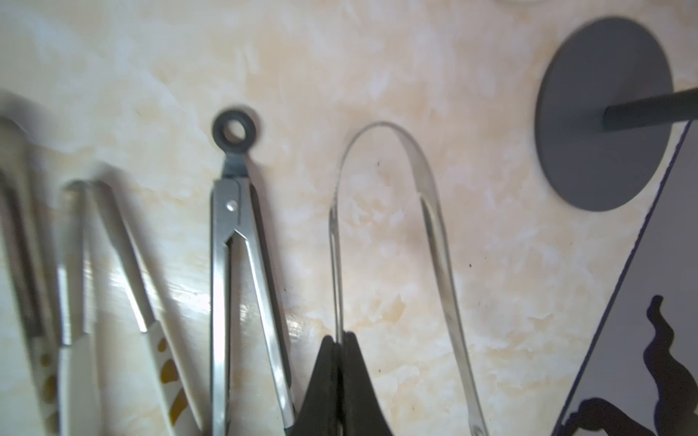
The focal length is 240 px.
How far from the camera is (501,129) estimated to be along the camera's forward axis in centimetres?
17.9

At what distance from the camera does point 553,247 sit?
20.4 centimetres

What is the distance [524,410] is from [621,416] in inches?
5.34

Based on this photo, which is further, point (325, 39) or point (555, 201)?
point (555, 201)

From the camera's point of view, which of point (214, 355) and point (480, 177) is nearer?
point (214, 355)

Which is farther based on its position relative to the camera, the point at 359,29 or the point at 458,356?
the point at 458,356

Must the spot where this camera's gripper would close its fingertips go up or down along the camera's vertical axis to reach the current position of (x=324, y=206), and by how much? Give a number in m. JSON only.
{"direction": "up", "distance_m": 0.052}

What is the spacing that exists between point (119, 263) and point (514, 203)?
0.868 ft

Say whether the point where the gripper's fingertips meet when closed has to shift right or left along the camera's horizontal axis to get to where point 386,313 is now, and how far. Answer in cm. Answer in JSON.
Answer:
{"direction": "right", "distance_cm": 3.3}

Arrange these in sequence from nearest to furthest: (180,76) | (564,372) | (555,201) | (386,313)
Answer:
1. (180,76)
2. (386,313)
3. (555,201)
4. (564,372)

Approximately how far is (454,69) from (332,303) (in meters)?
0.17

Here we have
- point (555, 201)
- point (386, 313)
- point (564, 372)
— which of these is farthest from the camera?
point (564, 372)

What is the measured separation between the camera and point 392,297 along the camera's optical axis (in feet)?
0.58

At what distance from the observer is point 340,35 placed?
14.7 centimetres

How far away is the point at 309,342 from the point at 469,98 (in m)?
0.19

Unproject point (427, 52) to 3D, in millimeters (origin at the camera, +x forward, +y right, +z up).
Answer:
(159, 57, 95)

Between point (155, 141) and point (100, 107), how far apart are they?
28 millimetres

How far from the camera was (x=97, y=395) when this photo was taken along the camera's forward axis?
0.14 metres

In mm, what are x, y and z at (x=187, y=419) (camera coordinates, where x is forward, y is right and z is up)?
(143, -89, -114)

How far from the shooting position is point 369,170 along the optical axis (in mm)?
161

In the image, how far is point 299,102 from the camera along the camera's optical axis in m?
0.15

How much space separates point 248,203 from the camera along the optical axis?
0.13 m

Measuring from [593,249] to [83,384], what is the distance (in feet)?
1.23

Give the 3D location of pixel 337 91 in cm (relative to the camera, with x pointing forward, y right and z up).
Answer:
(15.0, -0.1, 6.8)

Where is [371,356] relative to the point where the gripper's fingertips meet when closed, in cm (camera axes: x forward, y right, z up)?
(8.5, 2.3, -5.0)

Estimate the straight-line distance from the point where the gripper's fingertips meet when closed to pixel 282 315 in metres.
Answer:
0.08

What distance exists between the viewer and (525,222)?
0.638 ft
